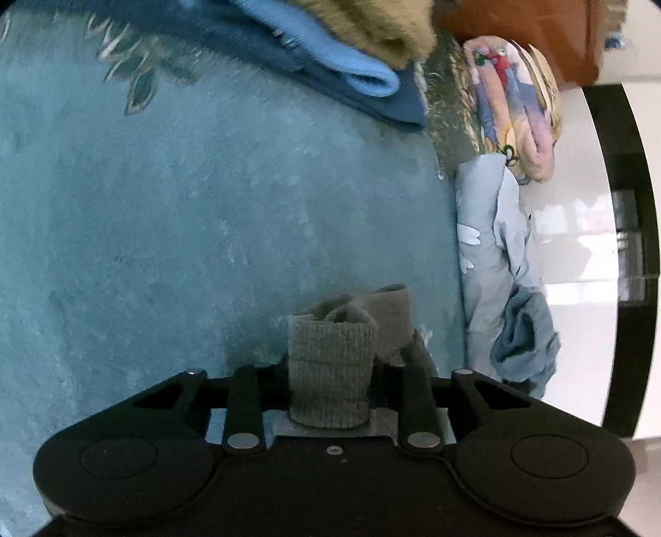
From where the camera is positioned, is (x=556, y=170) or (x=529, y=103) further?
(x=556, y=170)

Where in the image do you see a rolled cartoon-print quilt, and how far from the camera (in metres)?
(512,112), 0.684 metres

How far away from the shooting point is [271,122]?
17.0 centimetres

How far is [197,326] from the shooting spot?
130mm

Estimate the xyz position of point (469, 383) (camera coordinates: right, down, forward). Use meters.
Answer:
(0.042, 0.034, 0.085)

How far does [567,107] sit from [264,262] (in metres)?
1.871

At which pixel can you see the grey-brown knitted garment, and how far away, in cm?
(330,355), 10.8 cm

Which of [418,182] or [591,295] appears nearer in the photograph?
[418,182]

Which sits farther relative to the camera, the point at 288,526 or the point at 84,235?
the point at 84,235

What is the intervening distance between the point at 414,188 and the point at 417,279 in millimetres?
103

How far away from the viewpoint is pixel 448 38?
0.600 m

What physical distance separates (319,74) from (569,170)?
1.686 meters

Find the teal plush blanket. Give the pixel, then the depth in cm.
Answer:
[165,227], 11.9 cm

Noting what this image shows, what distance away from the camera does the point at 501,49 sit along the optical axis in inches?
25.25

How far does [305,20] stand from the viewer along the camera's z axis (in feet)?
0.473

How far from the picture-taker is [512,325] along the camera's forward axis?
0.391 m

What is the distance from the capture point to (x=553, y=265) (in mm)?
1375

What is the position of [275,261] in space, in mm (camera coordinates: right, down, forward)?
(-33, -7, 171)

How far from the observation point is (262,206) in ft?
0.541

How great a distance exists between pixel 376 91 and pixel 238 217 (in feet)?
0.536

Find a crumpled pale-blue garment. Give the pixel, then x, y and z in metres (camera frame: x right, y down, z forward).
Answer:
[492, 255], at (0.224, -0.026, 0.399)
